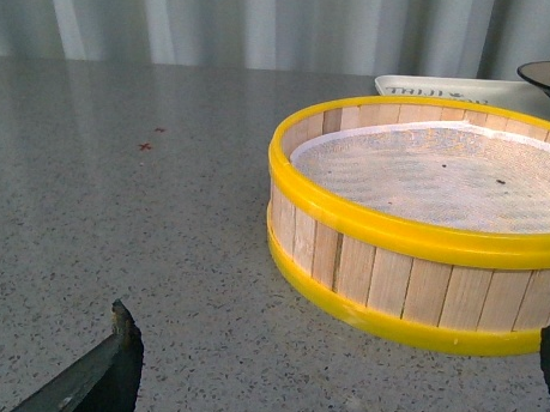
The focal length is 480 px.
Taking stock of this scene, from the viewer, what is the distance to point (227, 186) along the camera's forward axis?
386 mm

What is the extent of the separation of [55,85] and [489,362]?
2.034ft

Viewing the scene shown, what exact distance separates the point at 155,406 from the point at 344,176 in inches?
7.95

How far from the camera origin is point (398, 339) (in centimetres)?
23.0

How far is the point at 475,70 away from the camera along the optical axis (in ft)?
2.411

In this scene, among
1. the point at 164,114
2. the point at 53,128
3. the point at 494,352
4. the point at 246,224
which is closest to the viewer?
the point at 494,352

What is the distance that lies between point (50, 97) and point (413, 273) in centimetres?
53.0

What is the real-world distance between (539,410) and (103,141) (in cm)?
41.3

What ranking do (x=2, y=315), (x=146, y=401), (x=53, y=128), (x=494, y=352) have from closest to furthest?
(x=146, y=401)
(x=494, y=352)
(x=2, y=315)
(x=53, y=128)

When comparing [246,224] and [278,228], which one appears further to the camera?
[246,224]

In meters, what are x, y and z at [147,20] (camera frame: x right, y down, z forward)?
(-0.187, -0.273, 0.735)

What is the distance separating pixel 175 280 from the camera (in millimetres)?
274

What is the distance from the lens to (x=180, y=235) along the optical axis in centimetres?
31.8

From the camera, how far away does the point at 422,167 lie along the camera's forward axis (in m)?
0.356

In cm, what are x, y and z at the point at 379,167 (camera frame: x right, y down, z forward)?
(7.7, -2.8, 35.4)

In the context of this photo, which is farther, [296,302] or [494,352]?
[296,302]

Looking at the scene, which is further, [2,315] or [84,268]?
[84,268]

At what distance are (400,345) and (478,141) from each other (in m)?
0.212

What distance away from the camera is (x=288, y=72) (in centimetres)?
74.1

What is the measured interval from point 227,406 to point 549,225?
0.218 m

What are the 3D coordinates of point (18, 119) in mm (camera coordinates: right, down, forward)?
(-268, -90, 516)

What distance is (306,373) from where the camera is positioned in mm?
214

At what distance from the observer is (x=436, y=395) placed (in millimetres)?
204
